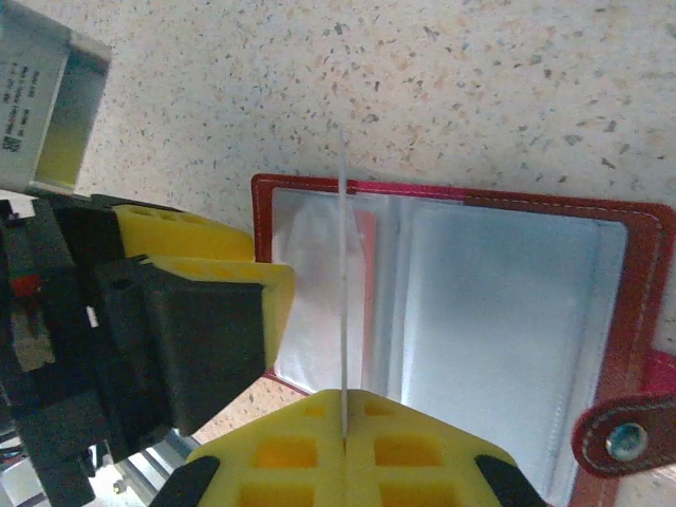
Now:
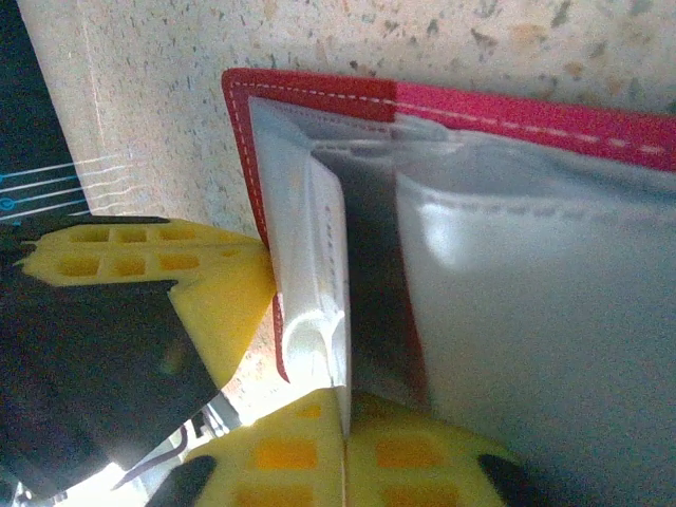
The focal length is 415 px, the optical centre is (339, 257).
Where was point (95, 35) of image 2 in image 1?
[101, 102]
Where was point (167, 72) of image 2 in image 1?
[192, 152]
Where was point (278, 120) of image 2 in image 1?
[302, 204]
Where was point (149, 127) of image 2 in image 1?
[149, 181]
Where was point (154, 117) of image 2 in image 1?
[161, 176]
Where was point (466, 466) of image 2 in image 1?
on the gripper
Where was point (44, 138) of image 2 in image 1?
out of view
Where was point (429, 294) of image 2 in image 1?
[381, 291]
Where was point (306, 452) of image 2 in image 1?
on the gripper
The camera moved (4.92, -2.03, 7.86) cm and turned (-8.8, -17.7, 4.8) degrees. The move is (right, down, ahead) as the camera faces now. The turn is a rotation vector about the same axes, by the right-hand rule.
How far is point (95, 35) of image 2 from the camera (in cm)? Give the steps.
Match in image 1: (101, 102)
Lens distortion: small
With the camera's turn undone = (101, 102) rotated by (8.8, 17.7, -4.8) degrees = (227, 63)
Parallax in x = 227 - 95 = 132 px
Pixels from centre = 227 - 339 = -112 px
Depth = (focal length · move right - pixels from centre · move ahead) / parallax = (415 · 4.92 - (-112) · 7.86) / 132 = (2041.8 - (-880.32)) / 132 = 2922.12 / 132 = 22.1 cm
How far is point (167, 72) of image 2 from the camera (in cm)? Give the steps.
Match in image 1: (192, 152)
Lens distortion: small
With the camera's turn undone = (192, 152) rotated by (8.8, 17.7, -4.8) degrees = (312, 97)
Parallax in x = 312 - 167 = 145 px
Pixels from centre = 312 - 339 = -27 px
Depth = (focal length · move right - pixels from centre · move ahead) / parallax = (415 · 4.92 - (-27) · 7.86) / 145 = (2041.8 - (-212.22)) / 145 = 2254.02 / 145 = 15.5 cm
